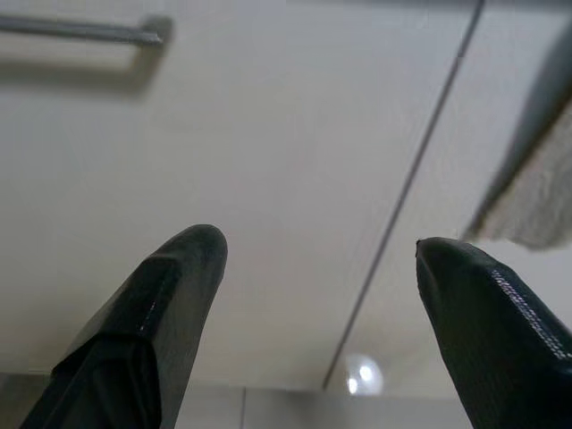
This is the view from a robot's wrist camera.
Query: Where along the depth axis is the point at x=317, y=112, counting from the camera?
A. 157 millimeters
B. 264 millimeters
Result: B
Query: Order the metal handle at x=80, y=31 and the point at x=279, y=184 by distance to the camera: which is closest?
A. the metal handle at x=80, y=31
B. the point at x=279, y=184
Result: A
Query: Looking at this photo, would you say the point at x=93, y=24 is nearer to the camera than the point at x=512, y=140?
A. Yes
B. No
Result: A
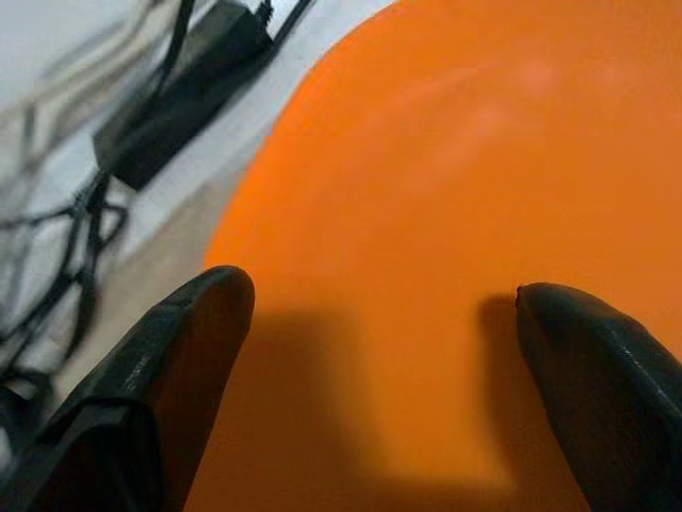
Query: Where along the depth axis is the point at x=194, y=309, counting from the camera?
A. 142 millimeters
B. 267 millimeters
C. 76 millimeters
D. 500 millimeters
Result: C
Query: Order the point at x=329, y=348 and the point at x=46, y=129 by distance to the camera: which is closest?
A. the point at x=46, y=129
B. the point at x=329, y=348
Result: B
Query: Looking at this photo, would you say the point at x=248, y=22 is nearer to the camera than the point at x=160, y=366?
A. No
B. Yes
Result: A
